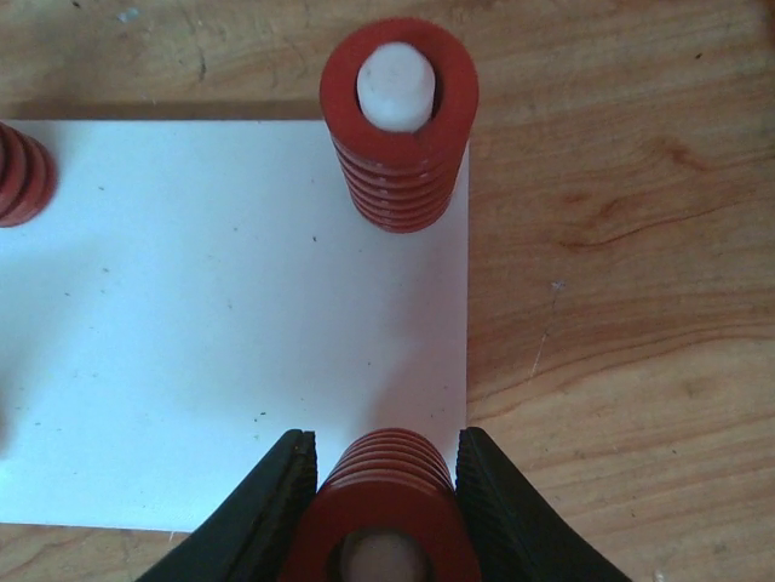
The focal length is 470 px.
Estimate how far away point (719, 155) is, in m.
0.149
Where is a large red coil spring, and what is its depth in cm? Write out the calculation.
Position in the image: (28, 169)
Endpoints: (28, 136), (28, 220)
Size in pixels = 220 − 136 = 84 px
True size ≈ 2.4 cm
Distance = focal length × true size ÷ size in pixels = 470 × 2.4 ÷ 84 = 13.4 cm
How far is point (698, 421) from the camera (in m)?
0.141
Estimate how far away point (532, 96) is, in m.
0.154
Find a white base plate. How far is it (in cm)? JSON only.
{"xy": [202, 302], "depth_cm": 13.7}
